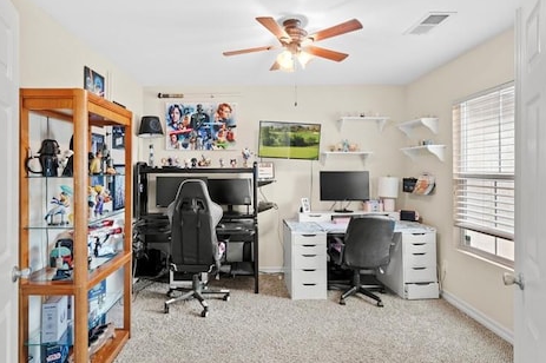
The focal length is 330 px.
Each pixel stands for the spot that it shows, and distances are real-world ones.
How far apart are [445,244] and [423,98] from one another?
1640 mm

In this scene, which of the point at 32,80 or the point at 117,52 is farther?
the point at 117,52

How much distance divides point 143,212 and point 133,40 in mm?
2069

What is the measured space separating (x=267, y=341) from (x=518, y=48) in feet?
7.93

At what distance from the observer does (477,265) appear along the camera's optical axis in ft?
10.2

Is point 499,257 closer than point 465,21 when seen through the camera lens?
No

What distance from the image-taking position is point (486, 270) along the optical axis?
299cm

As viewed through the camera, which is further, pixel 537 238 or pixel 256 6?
pixel 256 6

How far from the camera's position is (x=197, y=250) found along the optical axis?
3.04 meters

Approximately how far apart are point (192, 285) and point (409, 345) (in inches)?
79.5

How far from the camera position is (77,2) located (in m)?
1.96

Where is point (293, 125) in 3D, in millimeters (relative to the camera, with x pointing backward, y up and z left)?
(-4261, 735, -244)

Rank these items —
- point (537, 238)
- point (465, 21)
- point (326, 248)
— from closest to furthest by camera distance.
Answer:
point (537, 238), point (465, 21), point (326, 248)

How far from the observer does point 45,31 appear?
2.08 meters

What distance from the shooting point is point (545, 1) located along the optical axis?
998mm

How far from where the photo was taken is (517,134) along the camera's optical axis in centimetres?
130

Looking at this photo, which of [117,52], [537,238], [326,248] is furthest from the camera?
[326,248]

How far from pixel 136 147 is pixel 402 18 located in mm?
3142

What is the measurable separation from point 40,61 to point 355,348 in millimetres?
3029

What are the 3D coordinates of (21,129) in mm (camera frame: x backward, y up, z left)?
(-1785, 304, 1455)

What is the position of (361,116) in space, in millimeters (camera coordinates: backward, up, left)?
(-4283, 852, -1119)

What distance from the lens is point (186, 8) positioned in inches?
81.3

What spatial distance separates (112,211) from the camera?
8.41ft
